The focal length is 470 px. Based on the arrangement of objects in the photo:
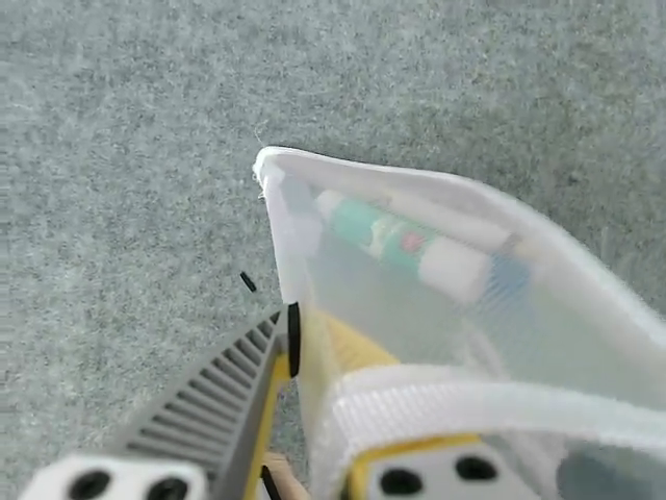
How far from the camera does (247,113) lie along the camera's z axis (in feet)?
0.860

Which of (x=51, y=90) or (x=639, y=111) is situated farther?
(x=639, y=111)

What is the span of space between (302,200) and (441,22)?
0.133m

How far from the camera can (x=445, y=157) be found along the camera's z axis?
27.9cm

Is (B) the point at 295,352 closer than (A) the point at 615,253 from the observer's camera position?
Yes

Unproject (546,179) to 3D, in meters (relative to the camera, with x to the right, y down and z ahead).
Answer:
(0.136, -0.040, 0.288)

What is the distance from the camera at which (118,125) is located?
253 mm

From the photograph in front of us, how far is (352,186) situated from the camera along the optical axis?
262 millimetres

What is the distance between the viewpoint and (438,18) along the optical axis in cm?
27.5

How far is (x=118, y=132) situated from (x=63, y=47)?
0.167 feet

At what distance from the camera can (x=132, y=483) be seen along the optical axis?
6.7cm

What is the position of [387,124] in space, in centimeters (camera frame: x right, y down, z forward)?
(3.8, -6.9, 27.3)

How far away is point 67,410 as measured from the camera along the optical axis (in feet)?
0.834

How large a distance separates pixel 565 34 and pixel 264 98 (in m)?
0.186

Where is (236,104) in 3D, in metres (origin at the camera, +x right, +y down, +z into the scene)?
(-0.047, -0.077, 0.261)

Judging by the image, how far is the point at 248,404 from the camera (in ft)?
0.298

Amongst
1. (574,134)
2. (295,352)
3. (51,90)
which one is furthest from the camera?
(574,134)

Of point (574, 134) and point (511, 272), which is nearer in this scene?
point (511, 272)

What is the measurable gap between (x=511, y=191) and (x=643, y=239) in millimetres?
95

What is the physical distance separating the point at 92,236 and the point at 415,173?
0.181m

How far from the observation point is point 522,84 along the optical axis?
0.931ft

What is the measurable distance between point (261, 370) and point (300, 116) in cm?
19.2

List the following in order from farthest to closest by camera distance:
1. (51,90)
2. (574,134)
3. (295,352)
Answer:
(574,134) > (51,90) > (295,352)
